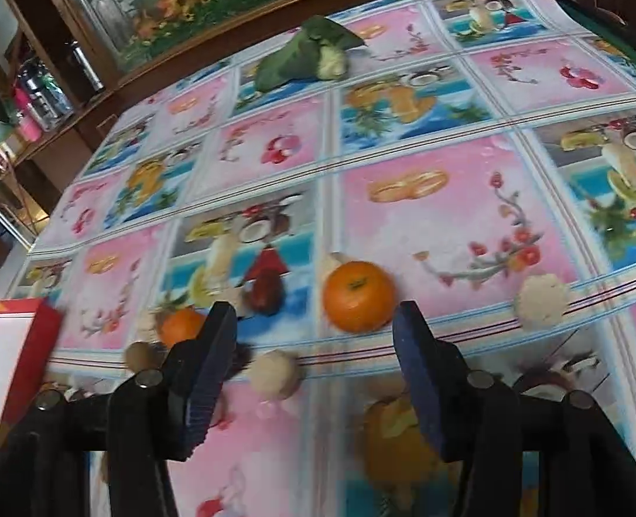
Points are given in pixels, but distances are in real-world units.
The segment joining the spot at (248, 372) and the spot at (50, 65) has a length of 1694 mm.
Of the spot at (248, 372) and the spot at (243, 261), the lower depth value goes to the spot at (248, 372).
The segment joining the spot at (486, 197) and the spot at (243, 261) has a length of 162 mm.
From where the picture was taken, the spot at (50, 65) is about 1086 mm away.
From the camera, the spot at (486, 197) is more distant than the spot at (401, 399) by 48 mm.
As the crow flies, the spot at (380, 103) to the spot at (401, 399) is 255 mm.
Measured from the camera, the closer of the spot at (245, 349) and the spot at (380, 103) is the spot at (245, 349).
